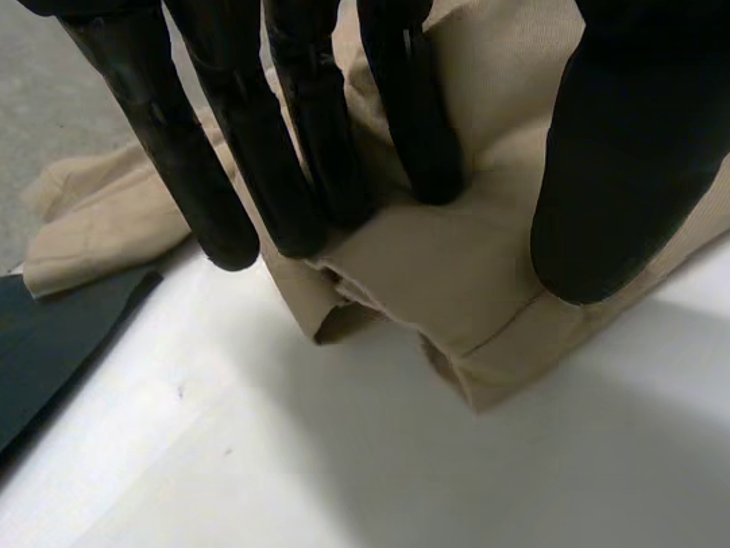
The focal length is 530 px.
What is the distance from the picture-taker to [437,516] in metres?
0.12

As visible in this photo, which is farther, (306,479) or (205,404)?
(205,404)

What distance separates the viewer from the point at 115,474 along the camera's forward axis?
0.18 m

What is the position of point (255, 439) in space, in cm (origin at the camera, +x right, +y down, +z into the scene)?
(-3.3, 5.0, 16.0)

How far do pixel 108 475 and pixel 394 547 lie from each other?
0.11 meters

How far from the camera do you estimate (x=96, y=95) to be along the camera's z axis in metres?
0.62

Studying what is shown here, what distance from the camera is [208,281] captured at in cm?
25.7

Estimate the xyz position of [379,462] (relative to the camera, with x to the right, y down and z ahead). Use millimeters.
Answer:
(4, 49, 136)

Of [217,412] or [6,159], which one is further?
[6,159]

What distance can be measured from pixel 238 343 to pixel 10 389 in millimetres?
113

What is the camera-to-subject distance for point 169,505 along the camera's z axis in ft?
0.51

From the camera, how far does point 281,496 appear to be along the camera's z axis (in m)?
0.14

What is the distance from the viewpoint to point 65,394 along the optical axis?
0.24 m

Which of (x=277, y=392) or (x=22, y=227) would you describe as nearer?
(x=277, y=392)

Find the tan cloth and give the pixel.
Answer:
(427, 266)

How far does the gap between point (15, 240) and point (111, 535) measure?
554 millimetres

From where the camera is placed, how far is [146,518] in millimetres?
156

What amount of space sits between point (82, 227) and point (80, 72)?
392 millimetres
